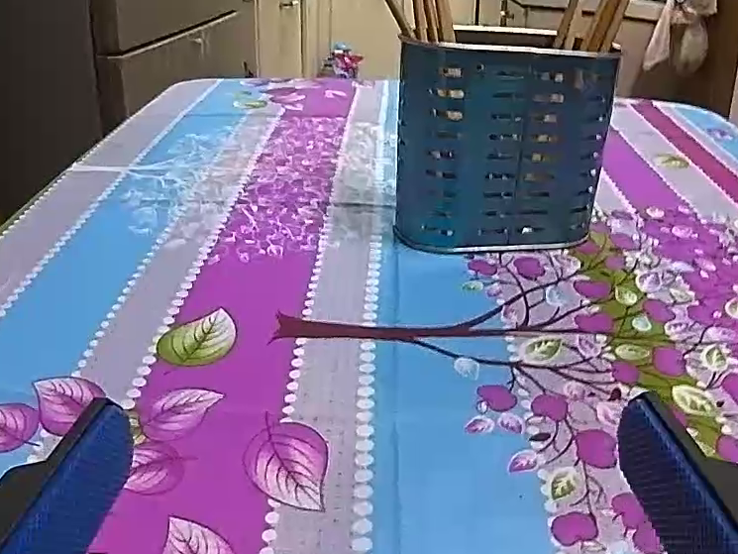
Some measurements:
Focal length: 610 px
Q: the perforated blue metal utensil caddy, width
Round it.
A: 14 centimetres.
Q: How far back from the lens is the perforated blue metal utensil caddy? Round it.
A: 37 centimetres.
